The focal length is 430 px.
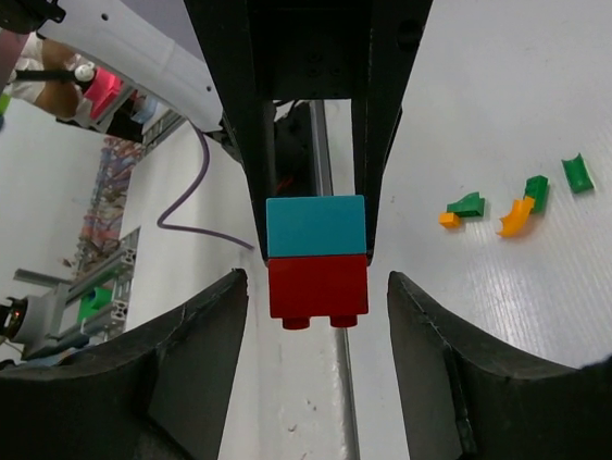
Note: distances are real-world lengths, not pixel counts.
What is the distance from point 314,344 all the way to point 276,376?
0.240 ft

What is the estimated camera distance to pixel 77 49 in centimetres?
42.3

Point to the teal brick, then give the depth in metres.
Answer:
(314, 227), 0.133 metres

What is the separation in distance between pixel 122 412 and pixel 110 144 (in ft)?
9.22

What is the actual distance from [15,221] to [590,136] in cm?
233.6

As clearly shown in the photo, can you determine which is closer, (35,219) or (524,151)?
(524,151)

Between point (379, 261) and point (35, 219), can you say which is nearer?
point (379, 261)

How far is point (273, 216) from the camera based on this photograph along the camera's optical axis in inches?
5.29

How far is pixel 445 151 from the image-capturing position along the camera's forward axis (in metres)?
0.46

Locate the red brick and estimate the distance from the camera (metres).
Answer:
[317, 285], 0.132 metres

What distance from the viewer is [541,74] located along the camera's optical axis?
0.41 metres

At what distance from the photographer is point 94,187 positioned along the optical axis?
7.930 ft

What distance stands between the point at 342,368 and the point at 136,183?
80.0 cm

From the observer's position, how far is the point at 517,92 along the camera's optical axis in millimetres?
423

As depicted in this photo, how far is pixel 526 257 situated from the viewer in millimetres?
362

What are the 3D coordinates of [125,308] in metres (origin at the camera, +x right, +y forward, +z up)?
(-0.352, 0.856, -0.153)

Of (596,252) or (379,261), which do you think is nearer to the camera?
(596,252)

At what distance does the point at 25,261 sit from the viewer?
2016 millimetres

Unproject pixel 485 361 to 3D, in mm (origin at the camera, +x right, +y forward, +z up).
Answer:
(30, 70, -22)
